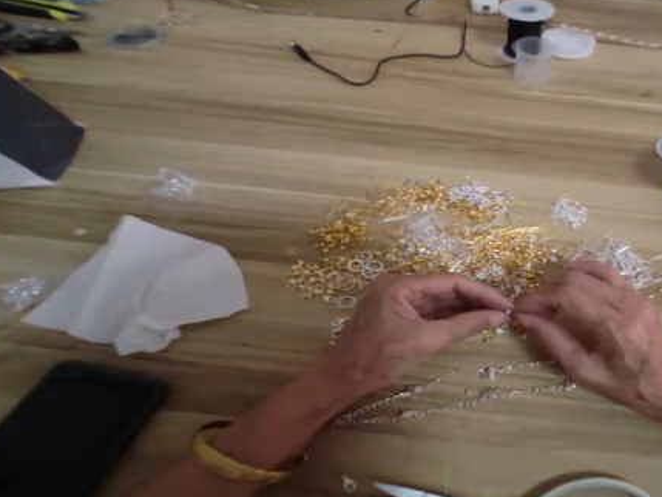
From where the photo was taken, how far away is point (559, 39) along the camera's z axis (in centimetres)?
49.4

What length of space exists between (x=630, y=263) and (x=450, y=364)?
0.569 feet

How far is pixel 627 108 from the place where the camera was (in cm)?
42.5

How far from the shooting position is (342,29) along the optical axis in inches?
23.06

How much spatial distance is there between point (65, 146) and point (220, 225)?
0.192 m

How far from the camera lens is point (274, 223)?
436 mm

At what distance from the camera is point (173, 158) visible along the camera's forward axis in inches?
20.05

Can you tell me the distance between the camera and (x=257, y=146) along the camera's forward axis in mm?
498

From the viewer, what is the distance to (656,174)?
37.1 cm

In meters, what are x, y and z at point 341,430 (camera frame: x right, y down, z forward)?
(0.009, 0.152, 0.324)

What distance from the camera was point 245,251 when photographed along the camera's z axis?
0.427 m

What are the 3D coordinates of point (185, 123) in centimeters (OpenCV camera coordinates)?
(-12.9, -16.1, 53.6)

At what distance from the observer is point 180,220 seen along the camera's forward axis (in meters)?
0.465

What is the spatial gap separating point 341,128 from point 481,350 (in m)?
0.316

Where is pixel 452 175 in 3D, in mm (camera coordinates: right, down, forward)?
(106, -88, 423)
